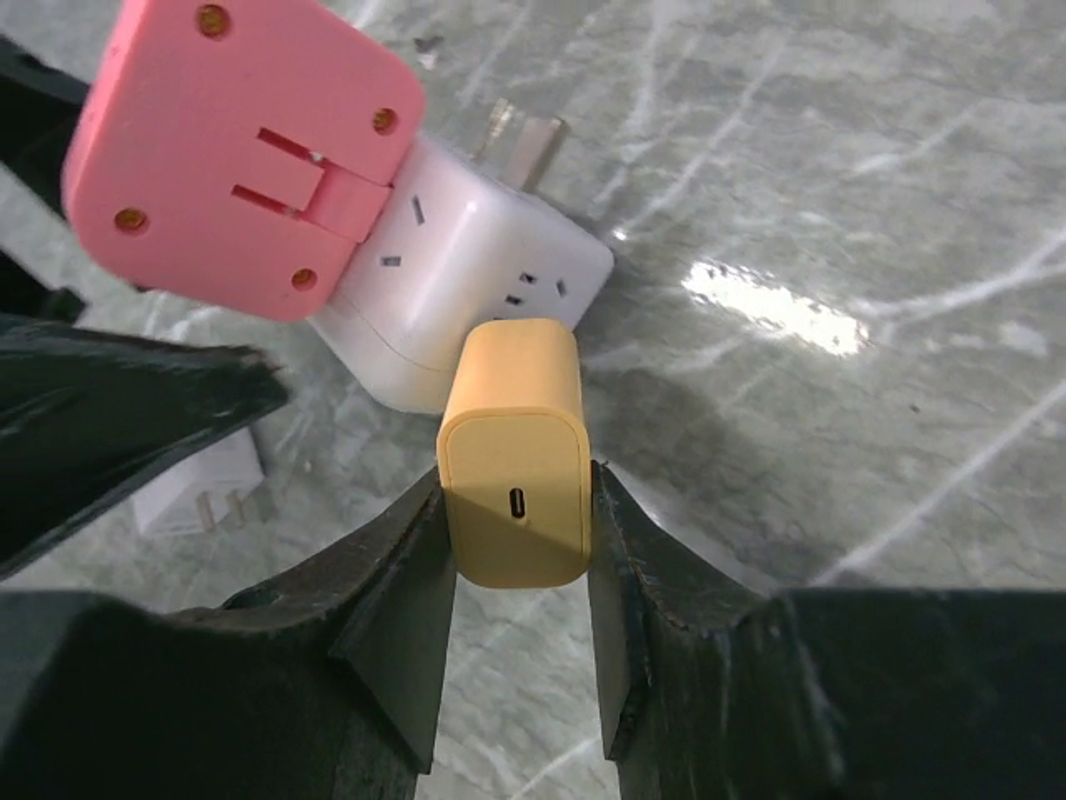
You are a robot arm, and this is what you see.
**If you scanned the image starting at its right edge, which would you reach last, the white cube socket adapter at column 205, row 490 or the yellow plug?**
The white cube socket adapter.

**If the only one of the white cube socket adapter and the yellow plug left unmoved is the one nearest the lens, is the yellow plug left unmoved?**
Yes.

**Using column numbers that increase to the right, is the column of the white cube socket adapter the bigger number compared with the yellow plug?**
No.

